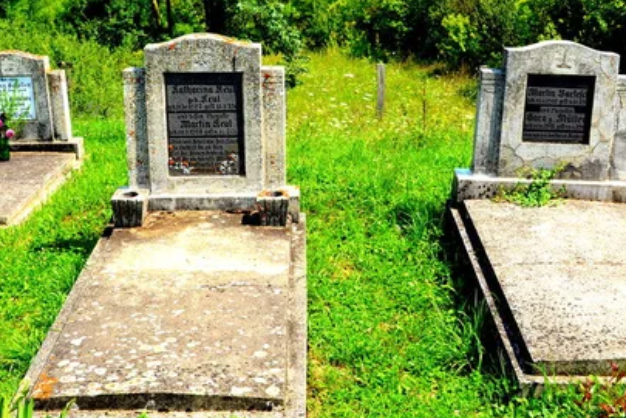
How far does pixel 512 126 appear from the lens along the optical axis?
6.89m

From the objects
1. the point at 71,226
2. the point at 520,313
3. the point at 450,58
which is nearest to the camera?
the point at 520,313

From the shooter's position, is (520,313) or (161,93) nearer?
(520,313)

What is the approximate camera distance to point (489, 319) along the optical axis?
17.0 ft

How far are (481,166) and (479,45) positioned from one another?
12115 mm

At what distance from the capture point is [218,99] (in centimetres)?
648

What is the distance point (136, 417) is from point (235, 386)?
51 centimetres

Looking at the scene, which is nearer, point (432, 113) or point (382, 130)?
point (382, 130)

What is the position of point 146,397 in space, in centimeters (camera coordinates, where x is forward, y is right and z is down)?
(421, -85, 96)

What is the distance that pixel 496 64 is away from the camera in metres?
18.1

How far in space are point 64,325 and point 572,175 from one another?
4387 millimetres

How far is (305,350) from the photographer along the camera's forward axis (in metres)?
4.77

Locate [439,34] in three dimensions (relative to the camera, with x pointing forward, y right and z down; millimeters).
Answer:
(19663, 3092, -4242)

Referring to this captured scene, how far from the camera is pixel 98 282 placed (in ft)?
17.6

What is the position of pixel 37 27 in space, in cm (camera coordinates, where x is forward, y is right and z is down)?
(1807, -596, -394)

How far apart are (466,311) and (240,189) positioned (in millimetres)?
2120

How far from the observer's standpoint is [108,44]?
15134 millimetres

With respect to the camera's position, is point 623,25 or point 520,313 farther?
point 623,25

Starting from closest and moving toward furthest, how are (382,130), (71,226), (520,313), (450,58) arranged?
(520,313) → (71,226) → (382,130) → (450,58)

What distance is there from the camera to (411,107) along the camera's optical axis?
596 inches

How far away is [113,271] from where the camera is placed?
552cm

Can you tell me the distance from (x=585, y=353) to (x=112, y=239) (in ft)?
11.5

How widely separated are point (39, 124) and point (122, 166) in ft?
3.50
